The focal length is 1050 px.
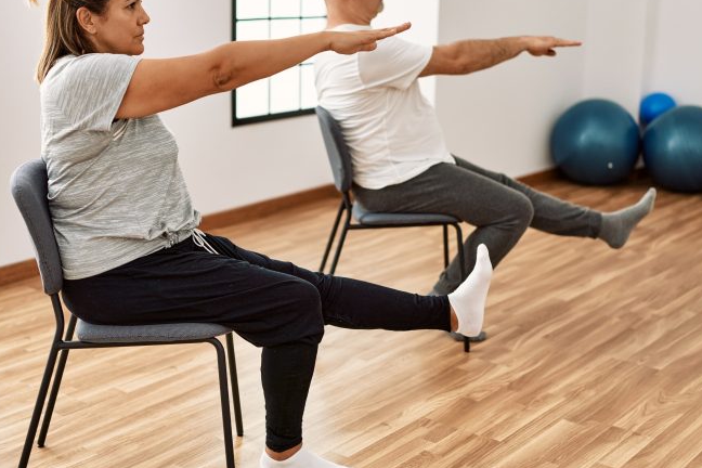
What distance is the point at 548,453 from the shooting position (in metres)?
2.63

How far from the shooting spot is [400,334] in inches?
136

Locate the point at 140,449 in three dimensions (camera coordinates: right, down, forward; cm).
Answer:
(-52, 53, 259)

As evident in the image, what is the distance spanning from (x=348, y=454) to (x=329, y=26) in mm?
1318

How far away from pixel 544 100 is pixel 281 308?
13.2 ft

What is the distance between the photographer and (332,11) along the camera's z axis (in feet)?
10.5

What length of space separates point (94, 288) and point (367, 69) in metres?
1.26

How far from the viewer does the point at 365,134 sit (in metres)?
3.23

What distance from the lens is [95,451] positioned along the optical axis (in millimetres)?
2572

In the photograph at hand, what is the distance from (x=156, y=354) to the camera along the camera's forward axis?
3218mm

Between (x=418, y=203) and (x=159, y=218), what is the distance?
4.00 ft

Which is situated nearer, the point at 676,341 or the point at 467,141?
the point at 676,341

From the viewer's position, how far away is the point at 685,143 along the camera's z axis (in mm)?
5523

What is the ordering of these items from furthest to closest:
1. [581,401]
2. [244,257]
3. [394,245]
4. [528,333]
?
1. [394,245]
2. [528,333]
3. [581,401]
4. [244,257]

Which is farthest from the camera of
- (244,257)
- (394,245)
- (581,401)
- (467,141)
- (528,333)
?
(467,141)

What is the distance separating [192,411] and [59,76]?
3.60ft

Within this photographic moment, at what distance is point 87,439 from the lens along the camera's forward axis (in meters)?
2.64

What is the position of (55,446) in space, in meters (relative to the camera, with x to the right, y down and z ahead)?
(-0.73, 0.52, 2.59)

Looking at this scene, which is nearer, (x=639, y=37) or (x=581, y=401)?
(x=581, y=401)

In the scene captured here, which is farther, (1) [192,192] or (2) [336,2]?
(1) [192,192]

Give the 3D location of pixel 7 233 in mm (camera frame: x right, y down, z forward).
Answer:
(-1274, -2, 3864)

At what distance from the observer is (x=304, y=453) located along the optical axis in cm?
238

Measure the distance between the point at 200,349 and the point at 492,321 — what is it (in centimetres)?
102
